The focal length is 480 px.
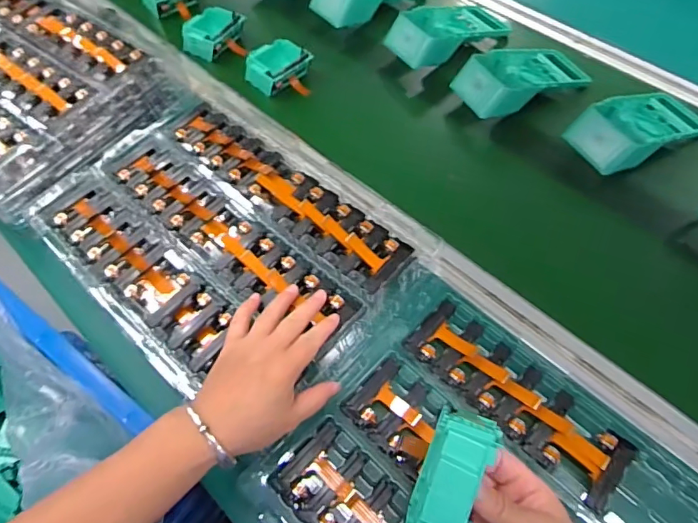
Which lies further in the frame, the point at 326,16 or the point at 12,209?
the point at 326,16

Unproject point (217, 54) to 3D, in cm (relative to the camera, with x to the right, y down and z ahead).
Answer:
(-19.5, -30.7, 71.7)

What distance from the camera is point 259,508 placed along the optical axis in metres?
0.40

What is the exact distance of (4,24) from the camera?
25.69 inches

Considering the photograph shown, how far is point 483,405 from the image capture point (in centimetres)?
43.1

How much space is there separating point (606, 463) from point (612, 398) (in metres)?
0.06

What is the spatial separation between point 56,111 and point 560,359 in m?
0.61

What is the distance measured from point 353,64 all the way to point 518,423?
550mm

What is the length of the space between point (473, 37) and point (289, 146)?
0.35 m

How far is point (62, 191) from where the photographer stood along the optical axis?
562 mm

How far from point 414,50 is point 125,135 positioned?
1.323 ft

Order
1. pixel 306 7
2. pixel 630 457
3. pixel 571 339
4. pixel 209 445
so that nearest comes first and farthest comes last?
pixel 209 445
pixel 630 457
pixel 571 339
pixel 306 7

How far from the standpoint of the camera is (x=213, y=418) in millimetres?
363

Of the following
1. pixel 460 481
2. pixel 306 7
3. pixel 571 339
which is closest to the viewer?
pixel 460 481

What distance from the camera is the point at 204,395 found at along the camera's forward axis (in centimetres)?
38.4

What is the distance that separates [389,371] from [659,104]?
53.1cm

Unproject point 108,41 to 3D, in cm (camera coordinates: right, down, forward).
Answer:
(-30.9, -28.2, 62.2)

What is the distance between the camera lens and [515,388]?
1.438 feet

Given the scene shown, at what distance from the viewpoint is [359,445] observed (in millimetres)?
420

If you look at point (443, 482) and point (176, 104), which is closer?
point (443, 482)

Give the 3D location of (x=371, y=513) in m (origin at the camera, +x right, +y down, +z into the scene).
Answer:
(0.018, 0.205, 0.396)

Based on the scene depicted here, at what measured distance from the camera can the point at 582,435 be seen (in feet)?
1.40

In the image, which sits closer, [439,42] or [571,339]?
[571,339]
